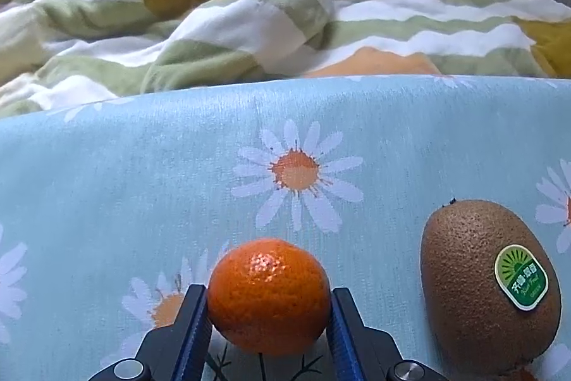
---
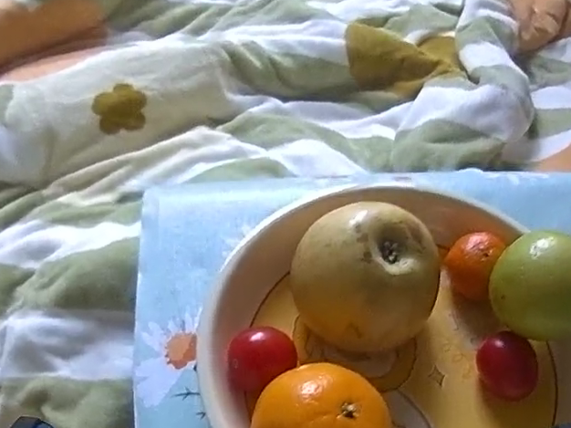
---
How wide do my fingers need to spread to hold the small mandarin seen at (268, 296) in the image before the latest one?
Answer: I'd say 3.5 cm.
